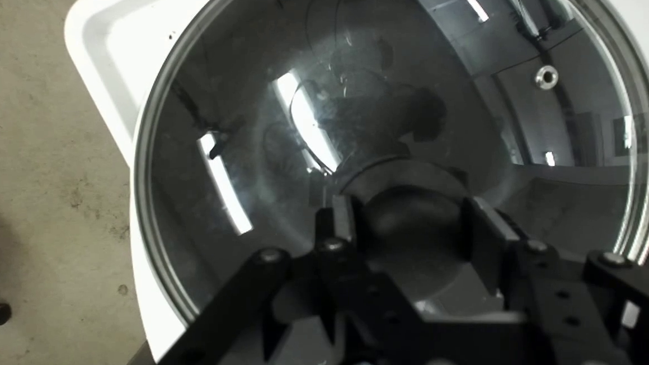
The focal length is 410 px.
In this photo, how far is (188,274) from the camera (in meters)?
0.210

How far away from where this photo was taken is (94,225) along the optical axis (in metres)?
1.263

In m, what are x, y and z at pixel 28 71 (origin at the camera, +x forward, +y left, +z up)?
(1.129, 0.807, 0.303)

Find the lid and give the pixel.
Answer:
(531,114)

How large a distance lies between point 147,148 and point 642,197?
23.8 cm

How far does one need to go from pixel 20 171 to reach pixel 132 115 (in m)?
1.177

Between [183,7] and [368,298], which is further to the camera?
[183,7]

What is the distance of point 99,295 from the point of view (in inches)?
52.88

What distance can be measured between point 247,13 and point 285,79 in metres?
0.035

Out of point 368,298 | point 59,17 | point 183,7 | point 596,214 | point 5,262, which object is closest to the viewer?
point 368,298

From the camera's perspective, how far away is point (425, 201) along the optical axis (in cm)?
14.9

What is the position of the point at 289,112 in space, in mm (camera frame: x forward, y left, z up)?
(206, 18, 35)

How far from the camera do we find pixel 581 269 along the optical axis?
120 millimetres

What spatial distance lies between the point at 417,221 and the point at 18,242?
5.067ft

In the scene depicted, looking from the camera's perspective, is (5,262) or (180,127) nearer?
(180,127)

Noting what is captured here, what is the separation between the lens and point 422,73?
20.2 centimetres

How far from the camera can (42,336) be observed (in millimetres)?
1419

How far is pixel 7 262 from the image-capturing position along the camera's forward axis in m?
1.341
